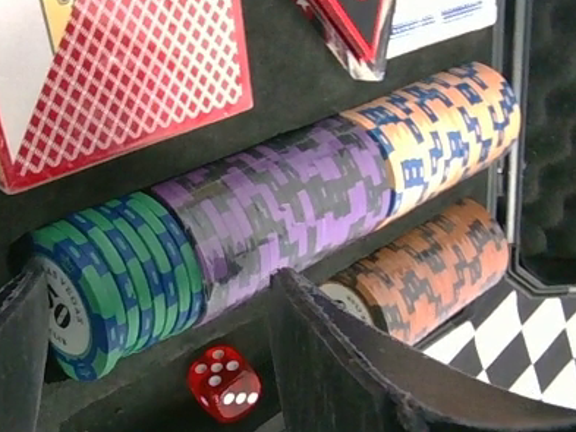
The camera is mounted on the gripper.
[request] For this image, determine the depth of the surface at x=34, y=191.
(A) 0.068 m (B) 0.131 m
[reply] B
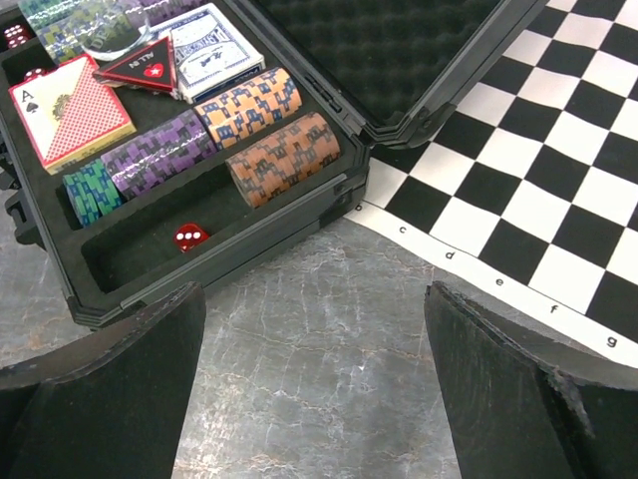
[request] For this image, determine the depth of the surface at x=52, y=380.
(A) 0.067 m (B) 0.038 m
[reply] A
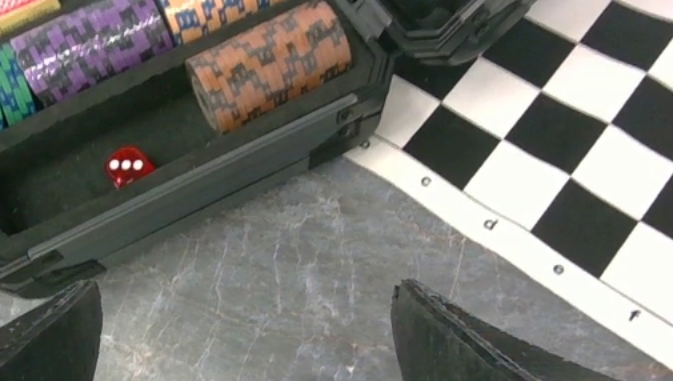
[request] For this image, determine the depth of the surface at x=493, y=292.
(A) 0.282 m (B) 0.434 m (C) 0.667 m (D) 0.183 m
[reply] A
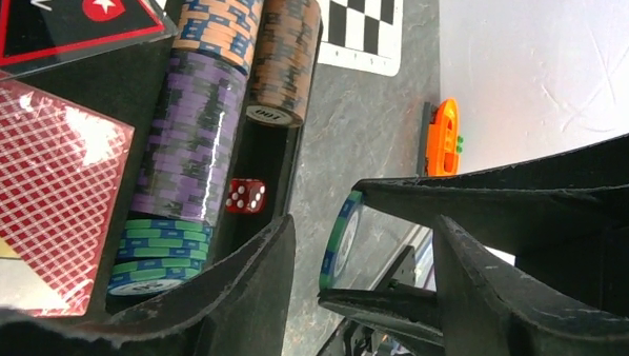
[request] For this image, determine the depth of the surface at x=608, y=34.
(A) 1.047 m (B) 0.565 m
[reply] B
